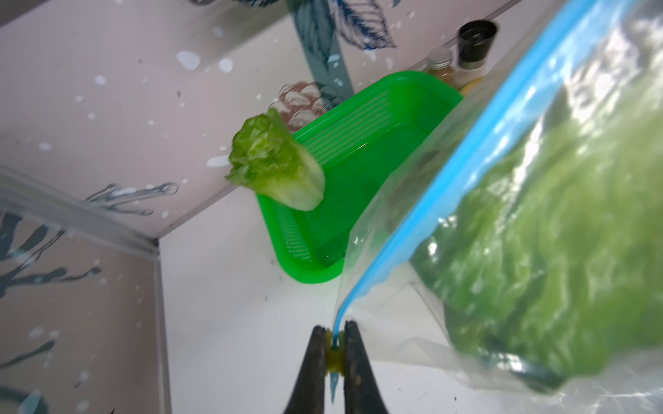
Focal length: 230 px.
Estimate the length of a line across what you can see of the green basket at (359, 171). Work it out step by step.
True span ≈ 39.9 cm
Edge pixels: (278, 260), (410, 71)
Apparent span = √((410 - 278)² + (260 - 71)²) = 231 px
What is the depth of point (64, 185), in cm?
43.7
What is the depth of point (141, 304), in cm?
50.4
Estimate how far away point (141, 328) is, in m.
0.477
